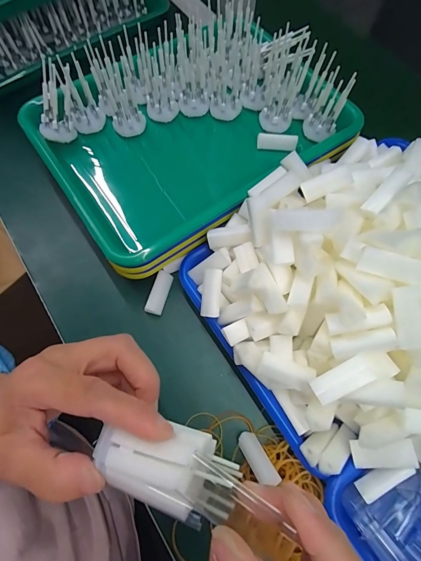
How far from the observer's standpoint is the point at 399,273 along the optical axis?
9.33 inches

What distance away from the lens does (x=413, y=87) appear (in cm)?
125.8

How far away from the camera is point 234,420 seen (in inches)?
11.98

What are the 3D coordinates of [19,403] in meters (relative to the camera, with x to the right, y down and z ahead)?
(-0.101, 0.065, 0.170)

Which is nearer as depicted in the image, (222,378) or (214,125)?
(222,378)

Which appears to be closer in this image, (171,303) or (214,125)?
(171,303)

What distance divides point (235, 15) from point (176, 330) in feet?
1.294

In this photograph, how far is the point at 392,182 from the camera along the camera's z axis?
270 millimetres

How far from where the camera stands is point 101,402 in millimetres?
160

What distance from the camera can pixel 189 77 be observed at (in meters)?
0.378

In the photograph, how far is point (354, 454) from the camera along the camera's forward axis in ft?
0.850

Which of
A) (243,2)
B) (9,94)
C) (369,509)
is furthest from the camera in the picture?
(9,94)

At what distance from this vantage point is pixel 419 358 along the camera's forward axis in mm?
233

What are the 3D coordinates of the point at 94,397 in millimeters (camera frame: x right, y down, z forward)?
(-58, 59, 161)

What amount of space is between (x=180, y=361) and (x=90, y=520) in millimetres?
172

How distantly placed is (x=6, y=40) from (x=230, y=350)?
0.528 metres

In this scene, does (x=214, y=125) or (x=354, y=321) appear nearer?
(x=354, y=321)

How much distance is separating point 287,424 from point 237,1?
48.4 centimetres

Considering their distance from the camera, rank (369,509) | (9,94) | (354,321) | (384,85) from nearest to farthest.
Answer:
(354,321) → (369,509) → (9,94) → (384,85)

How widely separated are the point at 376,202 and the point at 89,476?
28.3 cm

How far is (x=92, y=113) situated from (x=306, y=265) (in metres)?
0.303

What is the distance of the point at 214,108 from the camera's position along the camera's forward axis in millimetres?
392

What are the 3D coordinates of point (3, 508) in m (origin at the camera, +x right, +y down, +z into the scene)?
(-0.144, 0.159, 0.223)
